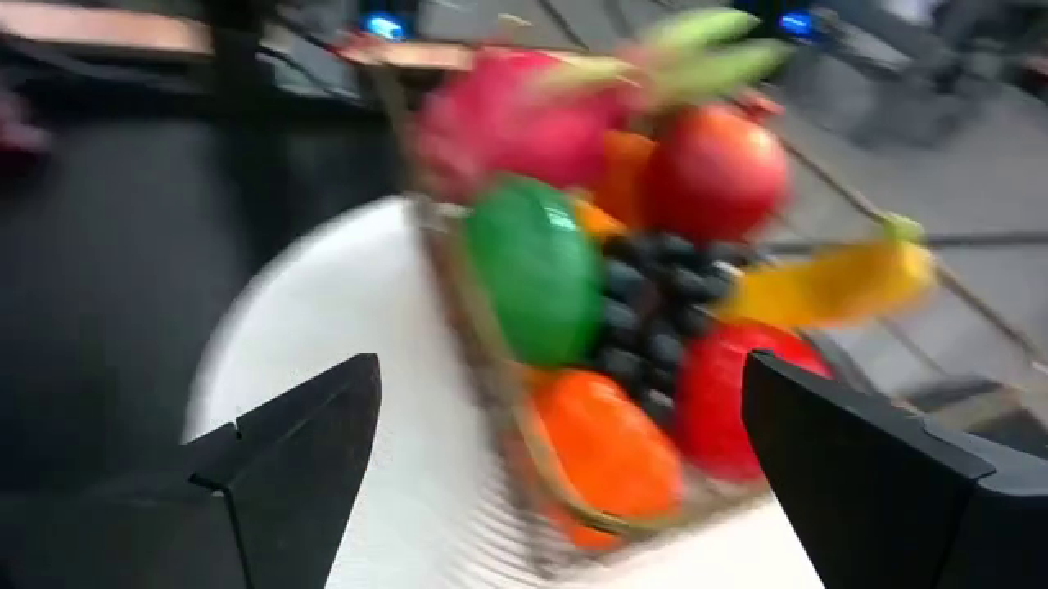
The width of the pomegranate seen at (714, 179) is 7.5 cm.
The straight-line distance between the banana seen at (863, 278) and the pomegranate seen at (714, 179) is 8.0 cm.
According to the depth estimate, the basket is 28.8 cm from the camera.
